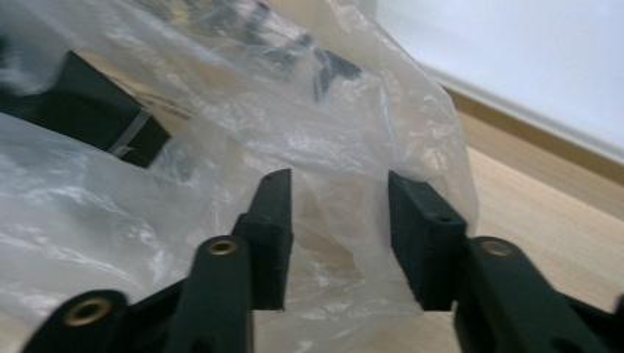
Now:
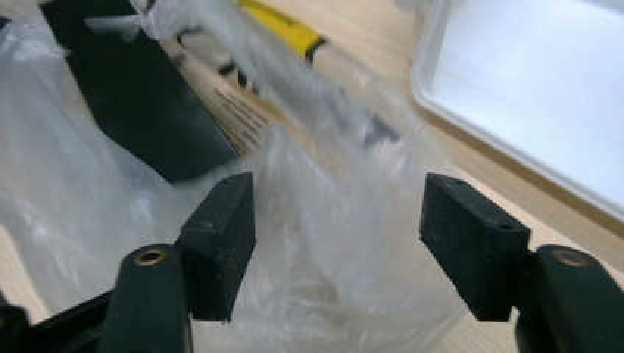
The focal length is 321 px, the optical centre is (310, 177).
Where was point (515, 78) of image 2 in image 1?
[465, 13]
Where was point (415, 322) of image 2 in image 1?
[394, 311]
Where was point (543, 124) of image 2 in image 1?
[501, 60]
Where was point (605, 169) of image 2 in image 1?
[571, 101]
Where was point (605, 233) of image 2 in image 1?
[581, 170]
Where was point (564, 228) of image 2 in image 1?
[539, 172]
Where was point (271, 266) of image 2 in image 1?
hidden
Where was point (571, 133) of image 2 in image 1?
[531, 66]
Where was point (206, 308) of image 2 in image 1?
on the gripper
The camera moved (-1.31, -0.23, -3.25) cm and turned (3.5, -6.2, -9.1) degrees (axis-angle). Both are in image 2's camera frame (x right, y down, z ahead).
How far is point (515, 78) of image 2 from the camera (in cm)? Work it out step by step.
Same point in image 1: (465, 13)
Lens distortion: small
Corrected for the turn = (465, 13) rotated by (-3.5, 6.2, 9.1) degrees = (529, 57)
Shift in y = 57 − 78 = -21 px
Pixels from centre = 57 − 177 = -120 px
Depth = (focal length × move down − pixels from centre × move ahead) ÷ shift = (321 × (-0.23) − (-120) × (-3.25)) ÷ (-21) = (-73.83 − 390) ÷ (-21) = -463.83 ÷ (-21) = 22.1 cm
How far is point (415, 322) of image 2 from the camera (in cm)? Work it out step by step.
Same point in image 1: (394, 311)
Lens distortion: small
Corrected for the turn = (394, 311) rotated by (-3.5, 6.2, 9.1) degrees = (410, 355)
Shift in y = 355 − 322 = 33 px
Pixels from centre = 355 − 177 = 178 px
Depth = (focal length × move down − pixels from centre × move ahead) ÷ shift = (321 × (-0.23) − 178 × (-3.25)) ÷ 33 = (-73.83 − (-578.5)) ÷ 33 = 504.67 ÷ 33 = 15.3 cm
